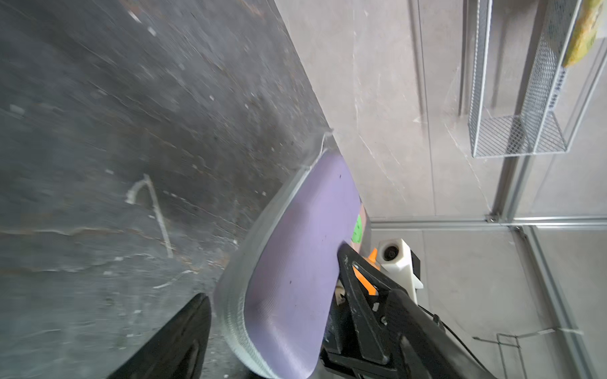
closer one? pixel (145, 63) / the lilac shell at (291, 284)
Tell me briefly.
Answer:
The lilac shell at (291, 284).
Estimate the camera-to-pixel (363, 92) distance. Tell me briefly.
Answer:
Somewhere near 51.0 centimeters.
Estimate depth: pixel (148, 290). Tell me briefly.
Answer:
Maybe 17.8 centimeters.
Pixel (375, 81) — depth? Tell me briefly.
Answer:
The depth is 48.4 centimeters.
